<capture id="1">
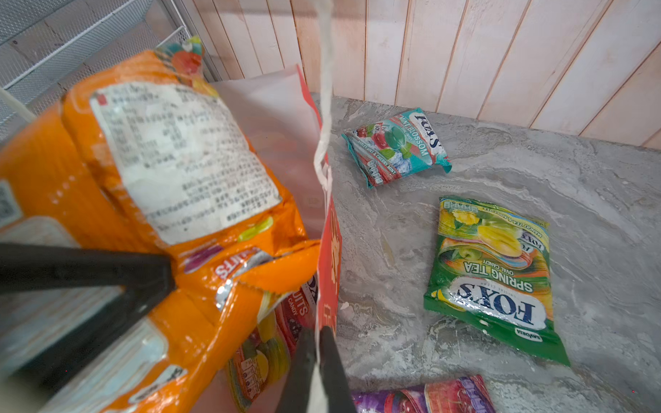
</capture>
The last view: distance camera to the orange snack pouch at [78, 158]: 7.4 centimetres.
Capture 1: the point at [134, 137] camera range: 7.7 centimetres.
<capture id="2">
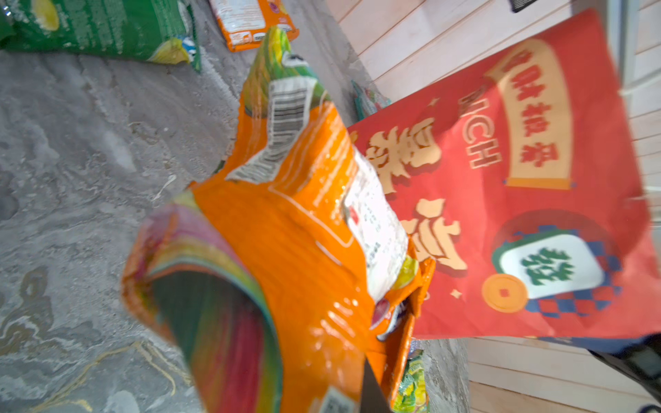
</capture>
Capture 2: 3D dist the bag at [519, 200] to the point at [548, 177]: 1.9 centimetres.
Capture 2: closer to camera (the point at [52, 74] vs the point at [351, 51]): The point at [52, 74].
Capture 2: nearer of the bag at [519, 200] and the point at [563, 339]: The bag at [519, 200].
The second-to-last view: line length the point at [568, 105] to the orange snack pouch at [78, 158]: 54.7 centimetres.
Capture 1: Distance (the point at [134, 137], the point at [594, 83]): 52.0 centimetres.
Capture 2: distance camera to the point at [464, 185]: 17.0 centimetres.
